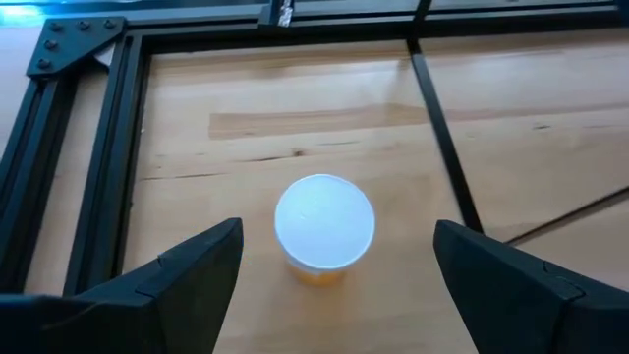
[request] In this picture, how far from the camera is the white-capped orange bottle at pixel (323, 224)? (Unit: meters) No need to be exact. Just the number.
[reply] 0.15
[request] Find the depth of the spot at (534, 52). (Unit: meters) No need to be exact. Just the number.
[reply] 0.30
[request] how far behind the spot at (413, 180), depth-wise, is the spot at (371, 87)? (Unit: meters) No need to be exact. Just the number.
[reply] 0.04
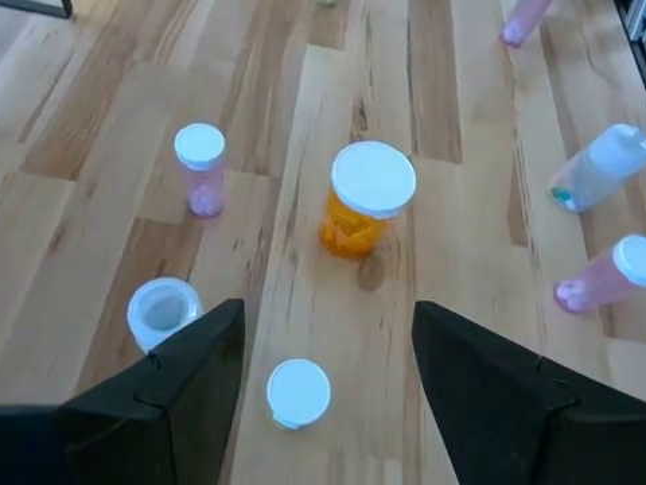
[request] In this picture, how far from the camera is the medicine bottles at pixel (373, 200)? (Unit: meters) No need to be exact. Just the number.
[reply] 0.23
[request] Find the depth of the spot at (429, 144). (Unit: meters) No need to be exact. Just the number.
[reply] 0.34
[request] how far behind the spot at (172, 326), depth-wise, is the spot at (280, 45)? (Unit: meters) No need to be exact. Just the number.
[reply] 0.17
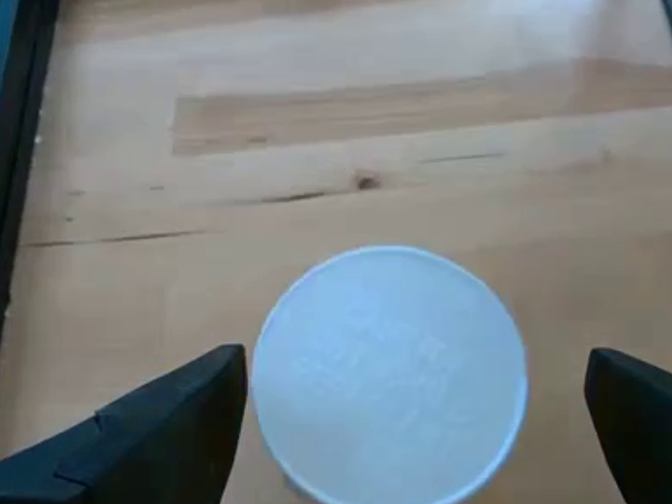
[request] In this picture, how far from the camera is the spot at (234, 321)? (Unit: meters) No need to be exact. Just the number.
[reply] 0.17
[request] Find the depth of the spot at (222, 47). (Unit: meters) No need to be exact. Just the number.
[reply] 0.22
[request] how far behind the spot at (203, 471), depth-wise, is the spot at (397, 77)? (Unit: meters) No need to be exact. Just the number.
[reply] 0.12
